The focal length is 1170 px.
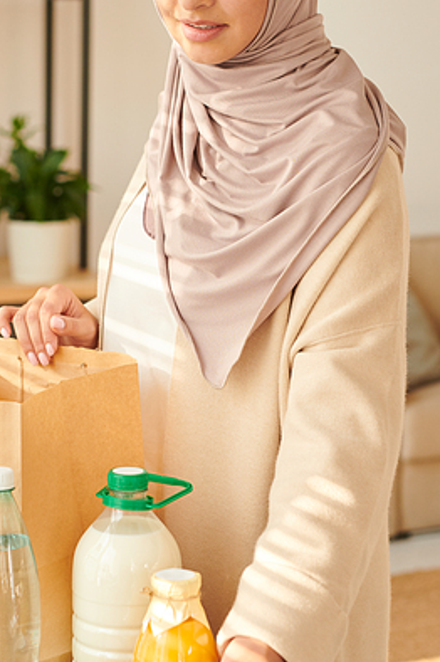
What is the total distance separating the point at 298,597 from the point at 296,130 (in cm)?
47

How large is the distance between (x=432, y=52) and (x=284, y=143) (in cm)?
347

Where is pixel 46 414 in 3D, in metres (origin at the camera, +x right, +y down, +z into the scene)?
(-0.14, 0.07, 0.94)

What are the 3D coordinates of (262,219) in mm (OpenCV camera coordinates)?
(42, -110, 1156)

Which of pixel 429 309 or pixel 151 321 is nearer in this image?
pixel 151 321

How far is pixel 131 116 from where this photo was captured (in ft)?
13.2

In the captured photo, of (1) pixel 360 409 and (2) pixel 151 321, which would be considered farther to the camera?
(2) pixel 151 321

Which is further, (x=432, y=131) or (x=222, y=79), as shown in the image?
(x=432, y=131)

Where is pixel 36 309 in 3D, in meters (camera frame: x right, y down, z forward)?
(-0.20, -0.02, 1.28)

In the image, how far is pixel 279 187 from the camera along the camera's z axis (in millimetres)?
1143

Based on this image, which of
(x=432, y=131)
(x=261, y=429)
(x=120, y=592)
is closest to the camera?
(x=120, y=592)

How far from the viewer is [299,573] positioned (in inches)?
37.9

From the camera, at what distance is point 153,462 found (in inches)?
48.9

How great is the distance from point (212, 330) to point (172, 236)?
0.13 metres

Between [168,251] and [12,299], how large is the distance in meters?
2.25

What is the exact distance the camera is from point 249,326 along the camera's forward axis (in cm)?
111

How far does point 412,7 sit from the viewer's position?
439cm

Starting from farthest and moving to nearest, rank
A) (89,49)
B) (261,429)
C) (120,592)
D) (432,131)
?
(432,131) > (89,49) > (261,429) > (120,592)

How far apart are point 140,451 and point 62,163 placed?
2856mm

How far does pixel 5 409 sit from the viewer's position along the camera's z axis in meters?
0.92

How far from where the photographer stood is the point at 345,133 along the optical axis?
44.4 inches

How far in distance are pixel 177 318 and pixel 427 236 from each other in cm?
345

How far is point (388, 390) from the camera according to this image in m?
1.04
